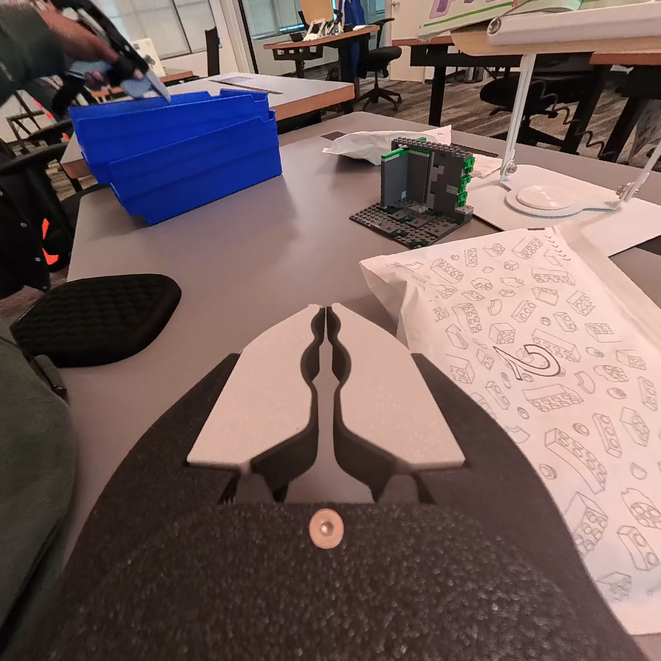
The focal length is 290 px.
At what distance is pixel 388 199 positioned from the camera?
398 millimetres

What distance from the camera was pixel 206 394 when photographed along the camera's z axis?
3.17 inches

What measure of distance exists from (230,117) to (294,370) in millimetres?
531

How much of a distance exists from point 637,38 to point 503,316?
25.5 cm

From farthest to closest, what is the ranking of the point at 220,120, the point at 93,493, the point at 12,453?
the point at 220,120 > the point at 93,493 > the point at 12,453

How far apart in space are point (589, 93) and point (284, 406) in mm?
2212

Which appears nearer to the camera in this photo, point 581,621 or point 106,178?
point 581,621

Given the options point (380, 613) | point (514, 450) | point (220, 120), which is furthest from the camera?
point (220, 120)

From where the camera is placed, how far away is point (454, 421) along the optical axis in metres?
0.074

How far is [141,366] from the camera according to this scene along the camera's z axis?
10.65 inches

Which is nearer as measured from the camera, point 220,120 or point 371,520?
point 371,520

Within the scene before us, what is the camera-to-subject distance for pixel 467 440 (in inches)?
2.72

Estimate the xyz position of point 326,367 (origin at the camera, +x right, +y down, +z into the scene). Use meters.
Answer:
(-0.003, 0.031, 0.243)

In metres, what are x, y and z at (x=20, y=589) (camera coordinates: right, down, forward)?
(-0.163, 0.136, 0.152)

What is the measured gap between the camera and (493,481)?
0.201 ft

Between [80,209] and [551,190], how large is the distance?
0.819 meters

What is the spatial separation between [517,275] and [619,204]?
21.6 cm

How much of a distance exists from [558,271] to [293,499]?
267 millimetres

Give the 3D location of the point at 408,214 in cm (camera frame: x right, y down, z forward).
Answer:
(10.5, -15.8, 39.0)

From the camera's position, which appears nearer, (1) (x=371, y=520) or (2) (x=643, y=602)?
(1) (x=371, y=520)

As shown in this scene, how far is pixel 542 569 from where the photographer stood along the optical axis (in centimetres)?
4.9

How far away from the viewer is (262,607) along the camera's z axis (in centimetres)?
4.2

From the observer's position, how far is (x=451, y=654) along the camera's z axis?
39 mm
